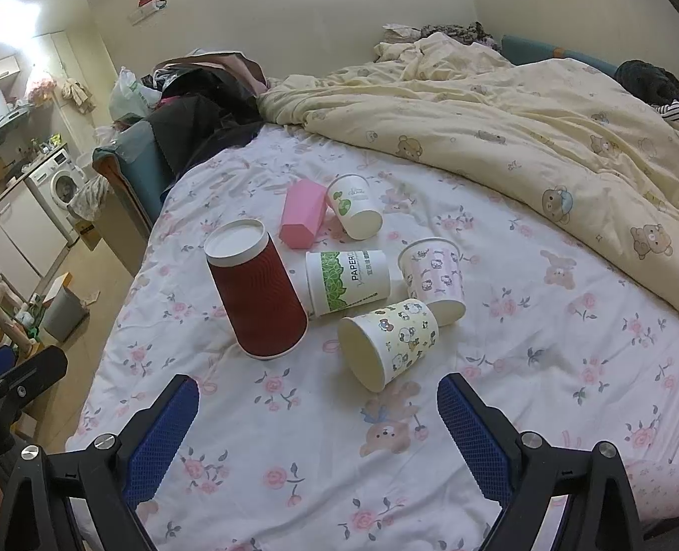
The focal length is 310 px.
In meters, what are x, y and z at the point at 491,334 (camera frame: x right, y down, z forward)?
(0.153, 0.056, 0.278)

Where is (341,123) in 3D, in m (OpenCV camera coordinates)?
(0.010, -0.346, 0.638)

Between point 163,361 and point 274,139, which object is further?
point 274,139

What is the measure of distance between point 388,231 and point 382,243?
0.084 feet

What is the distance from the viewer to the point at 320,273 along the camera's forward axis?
30.4 cm

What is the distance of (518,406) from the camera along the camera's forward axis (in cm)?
21.9

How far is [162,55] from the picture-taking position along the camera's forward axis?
113.5 centimetres

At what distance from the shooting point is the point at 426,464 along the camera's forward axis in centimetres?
20.3

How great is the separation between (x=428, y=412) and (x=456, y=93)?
2.552 ft

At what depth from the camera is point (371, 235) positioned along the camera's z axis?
0.427 metres

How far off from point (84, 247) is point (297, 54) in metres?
2.072

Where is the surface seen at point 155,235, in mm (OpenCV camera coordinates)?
(-353, -81, 516)

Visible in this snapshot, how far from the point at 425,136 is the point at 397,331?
39.8 centimetres

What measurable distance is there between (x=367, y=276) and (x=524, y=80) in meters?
0.816

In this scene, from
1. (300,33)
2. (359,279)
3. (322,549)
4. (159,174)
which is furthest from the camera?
(300,33)

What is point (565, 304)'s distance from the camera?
0.270 meters

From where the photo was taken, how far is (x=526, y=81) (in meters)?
0.614

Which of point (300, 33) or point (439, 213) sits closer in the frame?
point (439, 213)

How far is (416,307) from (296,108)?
744mm

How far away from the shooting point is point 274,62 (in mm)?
1295

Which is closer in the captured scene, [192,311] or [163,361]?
[163,361]

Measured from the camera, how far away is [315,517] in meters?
0.180

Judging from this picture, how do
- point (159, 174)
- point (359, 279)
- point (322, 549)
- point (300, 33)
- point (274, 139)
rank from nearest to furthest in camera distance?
1. point (322, 549)
2. point (359, 279)
3. point (159, 174)
4. point (274, 139)
5. point (300, 33)
